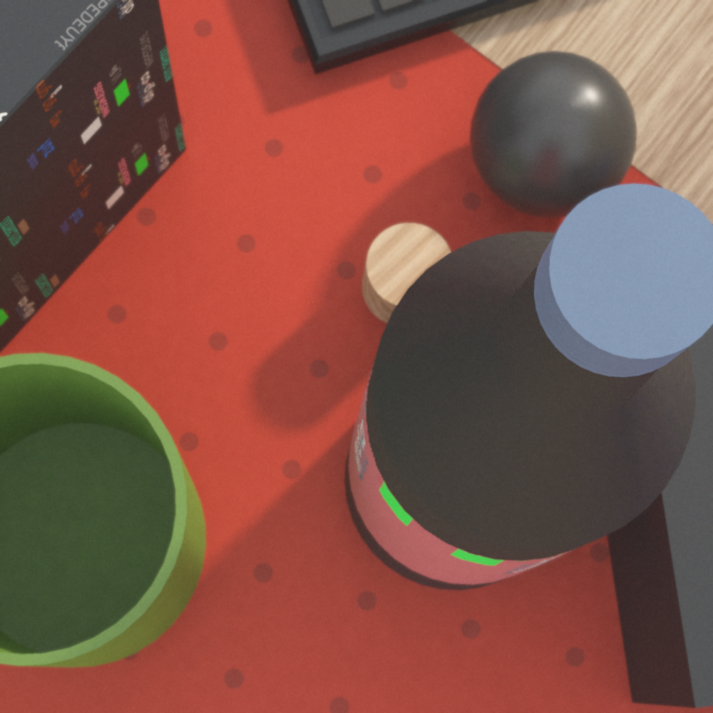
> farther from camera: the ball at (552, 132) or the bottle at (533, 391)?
I think the ball.
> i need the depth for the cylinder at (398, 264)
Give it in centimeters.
55.2 centimetres.
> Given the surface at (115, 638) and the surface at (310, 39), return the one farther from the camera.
The surface at (310, 39), by depth.
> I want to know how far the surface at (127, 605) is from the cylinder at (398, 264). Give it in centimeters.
I'd say 14.6 centimetres.
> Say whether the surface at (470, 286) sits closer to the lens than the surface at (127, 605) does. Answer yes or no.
Yes
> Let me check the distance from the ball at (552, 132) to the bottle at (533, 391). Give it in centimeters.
It's about 23.0 centimetres.
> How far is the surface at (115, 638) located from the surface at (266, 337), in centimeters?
Around 15.7 centimetres, point to point.
